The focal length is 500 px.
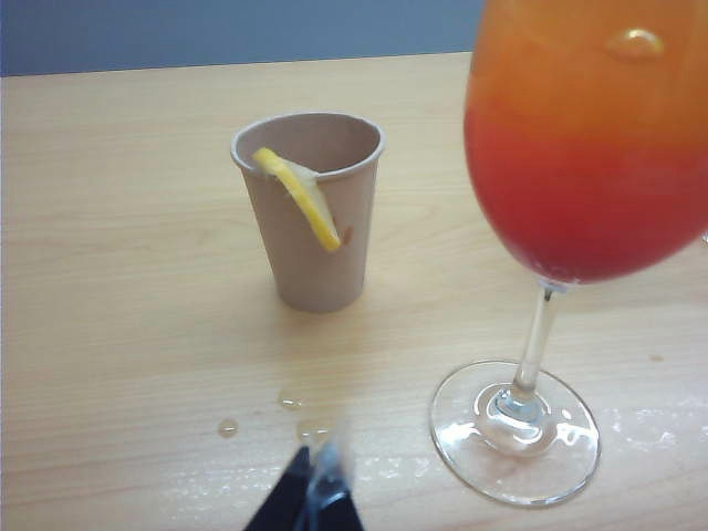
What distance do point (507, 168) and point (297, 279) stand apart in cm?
16.2

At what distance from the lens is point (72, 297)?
30.0cm

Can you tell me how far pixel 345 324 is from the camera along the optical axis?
0.281m

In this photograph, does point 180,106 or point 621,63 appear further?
point 180,106

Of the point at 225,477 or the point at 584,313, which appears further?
the point at 584,313

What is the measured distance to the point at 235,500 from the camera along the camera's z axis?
8.03 inches

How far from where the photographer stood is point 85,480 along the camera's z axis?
211 millimetres

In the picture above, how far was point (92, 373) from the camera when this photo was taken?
0.255 metres

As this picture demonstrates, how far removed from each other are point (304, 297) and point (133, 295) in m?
0.107

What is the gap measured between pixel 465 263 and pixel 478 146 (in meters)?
0.190

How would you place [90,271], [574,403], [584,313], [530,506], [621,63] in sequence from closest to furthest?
[621,63] < [530,506] < [574,403] < [584,313] < [90,271]

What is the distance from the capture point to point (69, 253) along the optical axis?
333 millimetres

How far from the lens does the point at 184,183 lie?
40.6cm

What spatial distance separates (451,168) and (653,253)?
30.5cm

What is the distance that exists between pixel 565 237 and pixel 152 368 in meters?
0.214

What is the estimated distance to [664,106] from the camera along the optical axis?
3.96 inches

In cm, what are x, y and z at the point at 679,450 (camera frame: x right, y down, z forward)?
(13.7, 8.0, 21.9)

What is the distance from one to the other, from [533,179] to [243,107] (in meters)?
0.462

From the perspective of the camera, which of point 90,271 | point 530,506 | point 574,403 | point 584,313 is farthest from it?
point 90,271

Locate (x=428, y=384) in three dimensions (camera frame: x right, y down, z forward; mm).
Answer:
(32, 58, 248)

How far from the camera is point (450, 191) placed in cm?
39.2

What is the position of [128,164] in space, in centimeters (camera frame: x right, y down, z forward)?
(-20.1, -8.8, 43.3)
